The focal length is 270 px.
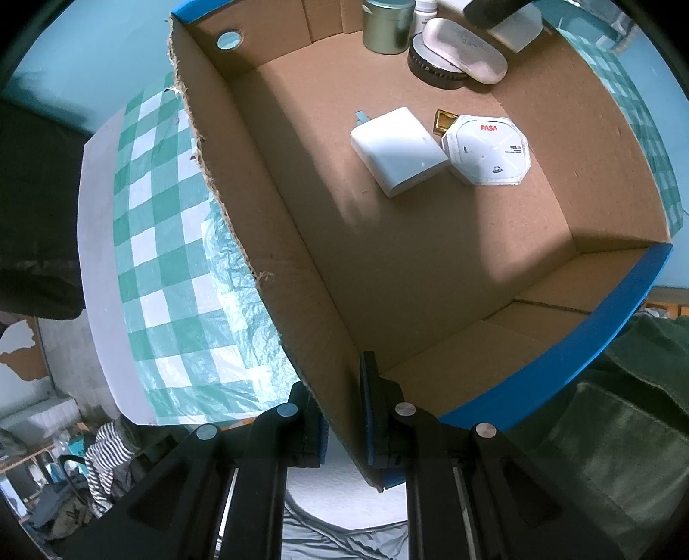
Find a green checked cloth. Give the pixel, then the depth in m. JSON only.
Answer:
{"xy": [172, 241], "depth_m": 0.199}

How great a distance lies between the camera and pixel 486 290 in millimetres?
156

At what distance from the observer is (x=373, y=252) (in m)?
0.16

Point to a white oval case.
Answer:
(465, 49)

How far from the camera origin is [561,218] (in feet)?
0.52

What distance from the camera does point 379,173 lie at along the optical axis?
0.477 feet

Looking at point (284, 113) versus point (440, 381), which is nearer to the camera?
point (440, 381)

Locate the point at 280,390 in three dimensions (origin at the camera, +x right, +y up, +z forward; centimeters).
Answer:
(-5.0, -8.1, 19.8)

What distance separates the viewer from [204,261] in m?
0.20

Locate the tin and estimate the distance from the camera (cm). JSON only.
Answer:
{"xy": [430, 71], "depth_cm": 13.9}

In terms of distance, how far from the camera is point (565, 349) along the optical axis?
7.8 cm

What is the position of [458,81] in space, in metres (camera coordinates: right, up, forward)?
(0.090, 0.161, 0.141)

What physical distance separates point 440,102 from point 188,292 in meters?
0.25

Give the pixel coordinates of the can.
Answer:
[387, 26]

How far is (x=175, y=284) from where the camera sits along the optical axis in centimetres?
20.0

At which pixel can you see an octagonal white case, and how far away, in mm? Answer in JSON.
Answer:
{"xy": [488, 150], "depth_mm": 134}

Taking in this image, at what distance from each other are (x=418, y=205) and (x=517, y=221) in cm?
7.7

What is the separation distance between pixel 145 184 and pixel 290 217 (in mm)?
184

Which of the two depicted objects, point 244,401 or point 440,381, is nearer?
point 440,381

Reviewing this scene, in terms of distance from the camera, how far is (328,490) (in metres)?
0.45

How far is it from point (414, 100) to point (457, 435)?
202 millimetres

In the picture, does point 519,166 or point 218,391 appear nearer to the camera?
point 519,166
